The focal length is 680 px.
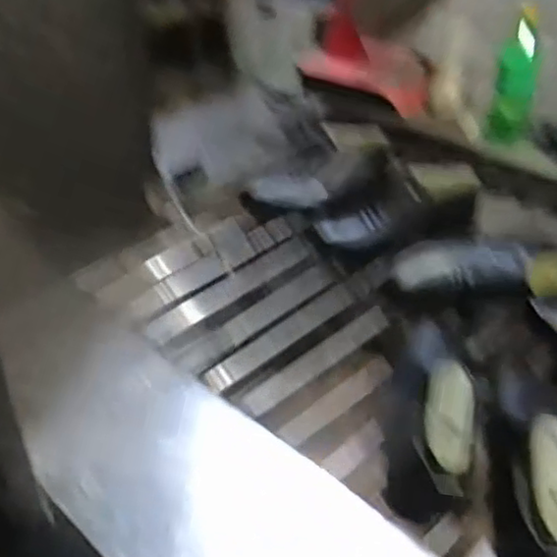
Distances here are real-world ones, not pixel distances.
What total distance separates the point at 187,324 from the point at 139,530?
1.237 ft

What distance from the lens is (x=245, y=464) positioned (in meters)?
0.737

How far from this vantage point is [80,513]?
0.654 meters

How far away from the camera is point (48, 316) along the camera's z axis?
101.1cm

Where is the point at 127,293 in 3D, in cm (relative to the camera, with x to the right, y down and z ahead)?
(-24.0, 2.3, 107.8)

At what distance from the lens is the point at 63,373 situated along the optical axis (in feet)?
3.385

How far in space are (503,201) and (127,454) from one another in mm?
851

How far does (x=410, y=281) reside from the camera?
3.156 ft

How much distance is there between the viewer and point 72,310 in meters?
1.035

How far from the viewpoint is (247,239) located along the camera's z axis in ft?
3.818

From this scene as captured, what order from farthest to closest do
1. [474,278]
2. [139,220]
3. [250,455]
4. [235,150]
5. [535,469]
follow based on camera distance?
[235,150] > [139,220] > [474,278] > [250,455] > [535,469]

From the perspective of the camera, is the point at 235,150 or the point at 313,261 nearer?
the point at 313,261

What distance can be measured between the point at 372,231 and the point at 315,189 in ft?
0.602

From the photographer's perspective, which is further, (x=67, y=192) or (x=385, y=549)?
(x=67, y=192)

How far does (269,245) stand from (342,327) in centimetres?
24.6

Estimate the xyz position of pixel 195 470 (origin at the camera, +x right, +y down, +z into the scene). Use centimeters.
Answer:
(-8.9, 20.6, 73.0)

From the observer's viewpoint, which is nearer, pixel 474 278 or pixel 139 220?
pixel 474 278

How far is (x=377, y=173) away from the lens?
1.187 metres

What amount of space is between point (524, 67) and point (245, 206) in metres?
0.583

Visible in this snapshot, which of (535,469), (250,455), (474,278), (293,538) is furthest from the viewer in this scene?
(474,278)

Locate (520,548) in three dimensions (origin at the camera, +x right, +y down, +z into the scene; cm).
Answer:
(22.7, 25.4, 63.9)

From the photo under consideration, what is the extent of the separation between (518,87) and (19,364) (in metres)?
1.018

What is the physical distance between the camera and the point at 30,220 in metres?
0.929
